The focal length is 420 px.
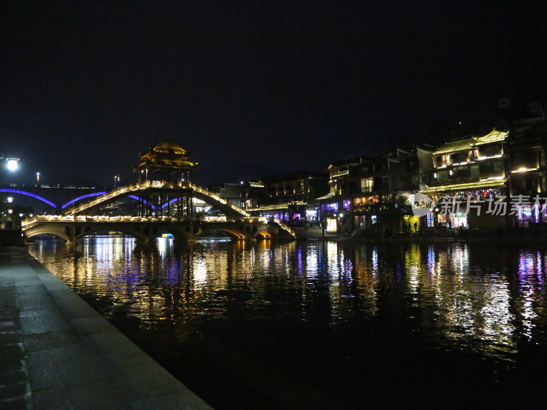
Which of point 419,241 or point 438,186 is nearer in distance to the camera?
point 419,241

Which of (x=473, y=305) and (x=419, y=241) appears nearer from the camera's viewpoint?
(x=473, y=305)

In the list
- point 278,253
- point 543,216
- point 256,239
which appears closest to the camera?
point 278,253

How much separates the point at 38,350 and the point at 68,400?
8.10 ft

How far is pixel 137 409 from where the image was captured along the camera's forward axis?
4778 millimetres

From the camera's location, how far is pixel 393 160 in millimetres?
66573

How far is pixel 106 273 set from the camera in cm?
2307

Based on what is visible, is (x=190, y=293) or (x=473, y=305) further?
(x=190, y=293)

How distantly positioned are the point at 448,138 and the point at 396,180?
464 inches

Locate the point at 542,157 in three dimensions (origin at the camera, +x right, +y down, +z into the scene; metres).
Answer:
(31.95, -5.65, 49.44)

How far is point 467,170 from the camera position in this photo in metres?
57.6

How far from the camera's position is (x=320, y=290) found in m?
16.2

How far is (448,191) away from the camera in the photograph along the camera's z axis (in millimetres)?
58588

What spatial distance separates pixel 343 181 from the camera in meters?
76.2

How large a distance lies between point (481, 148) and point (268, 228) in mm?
33665

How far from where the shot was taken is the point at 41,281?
1572cm

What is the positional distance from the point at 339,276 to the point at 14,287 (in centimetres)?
1344

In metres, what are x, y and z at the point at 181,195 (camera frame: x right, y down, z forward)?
(-15.23, -1.64, 68.92)

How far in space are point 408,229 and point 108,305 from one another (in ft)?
185

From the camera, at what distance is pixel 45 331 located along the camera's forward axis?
818 centimetres

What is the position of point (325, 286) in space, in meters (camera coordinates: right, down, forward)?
(2.12, 3.35, 17.15)

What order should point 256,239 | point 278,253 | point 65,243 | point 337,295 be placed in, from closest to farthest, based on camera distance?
1. point 337,295
2. point 278,253
3. point 65,243
4. point 256,239

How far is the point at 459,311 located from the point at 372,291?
160 inches
